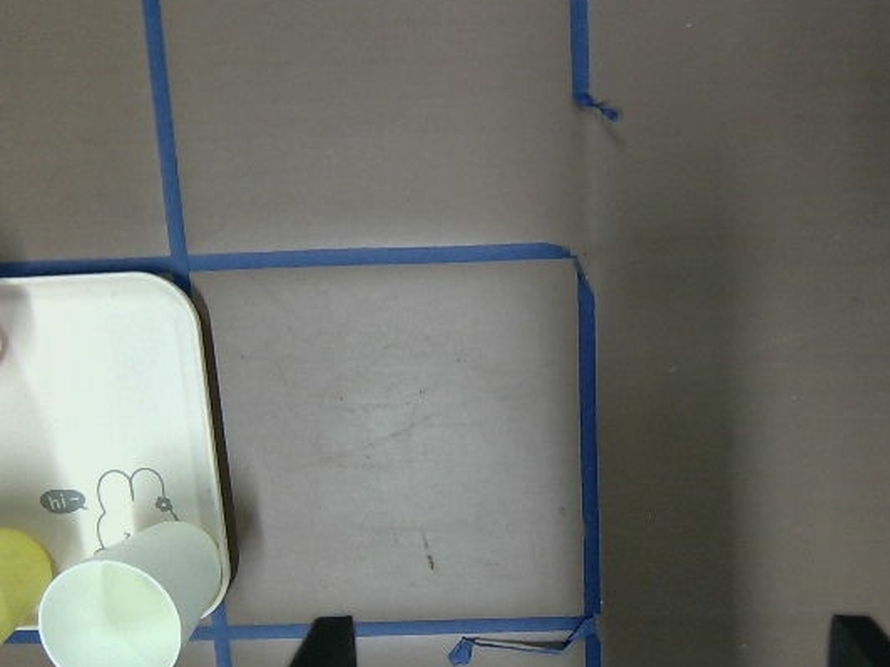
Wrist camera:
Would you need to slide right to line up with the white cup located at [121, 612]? no
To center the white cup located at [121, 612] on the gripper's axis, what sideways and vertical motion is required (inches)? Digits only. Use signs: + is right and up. [-10.4, -5.2]
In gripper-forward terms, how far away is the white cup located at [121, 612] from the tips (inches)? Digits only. 11.3
